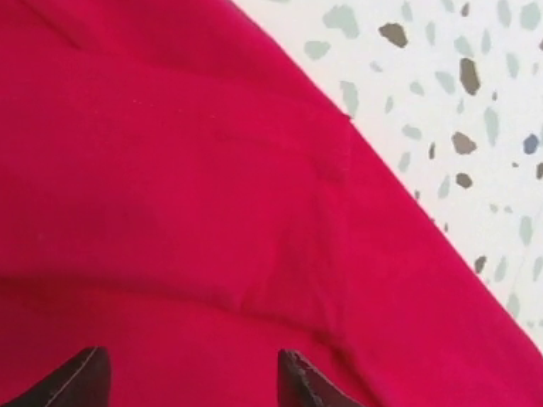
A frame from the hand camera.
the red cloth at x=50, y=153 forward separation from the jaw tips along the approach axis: 3 inches
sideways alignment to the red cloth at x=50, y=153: left by 2 inches
